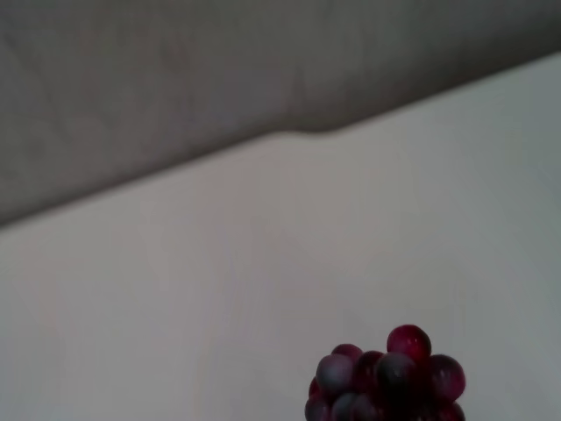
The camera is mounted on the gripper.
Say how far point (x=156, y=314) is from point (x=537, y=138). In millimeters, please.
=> 419 mm
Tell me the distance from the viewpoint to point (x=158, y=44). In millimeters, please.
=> 495 mm
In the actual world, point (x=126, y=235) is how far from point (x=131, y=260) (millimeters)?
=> 35 mm
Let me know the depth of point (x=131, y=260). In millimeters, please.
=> 538 mm
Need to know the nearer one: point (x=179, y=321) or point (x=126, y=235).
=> point (x=179, y=321)
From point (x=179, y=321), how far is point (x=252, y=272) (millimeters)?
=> 81 mm
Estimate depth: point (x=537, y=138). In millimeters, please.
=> 552 mm
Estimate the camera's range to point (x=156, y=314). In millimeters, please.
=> 492 mm
